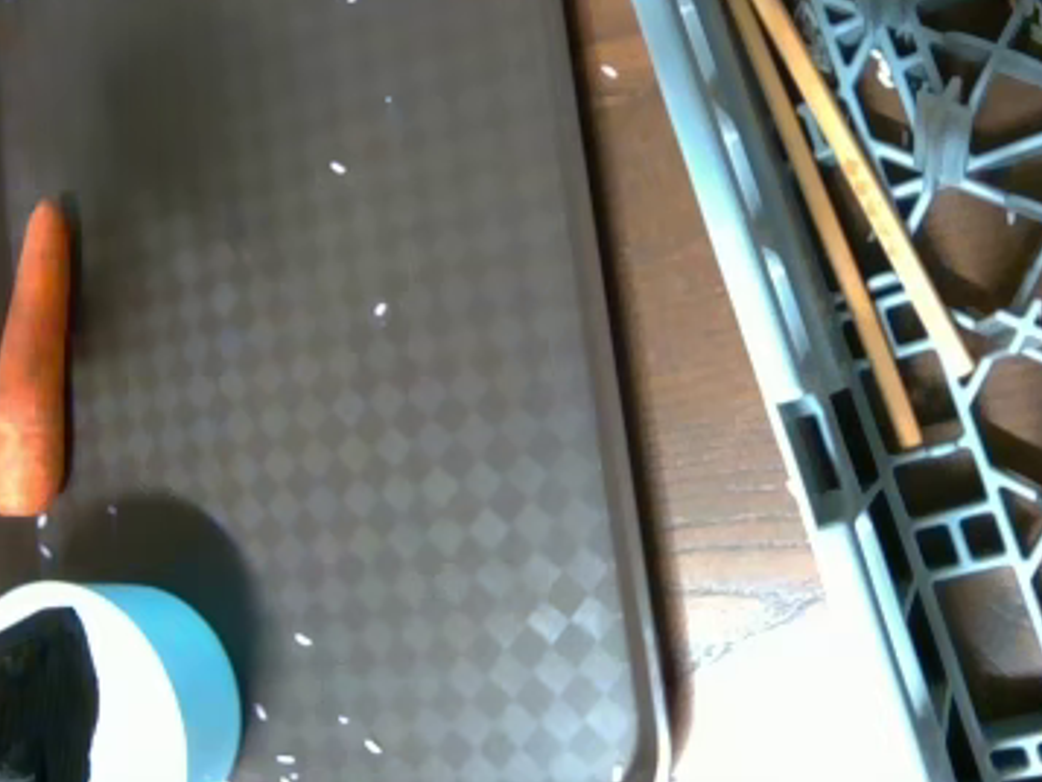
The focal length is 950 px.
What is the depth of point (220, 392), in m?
0.391
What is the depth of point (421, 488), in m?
0.358
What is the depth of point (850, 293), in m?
0.287
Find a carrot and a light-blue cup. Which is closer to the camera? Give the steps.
Carrot: at (33, 345), depth ≈ 40.3 cm
Light-blue cup: at (164, 748), depth ≈ 33.8 cm
Comparison: 33.8 < 40.3
Answer: light-blue cup
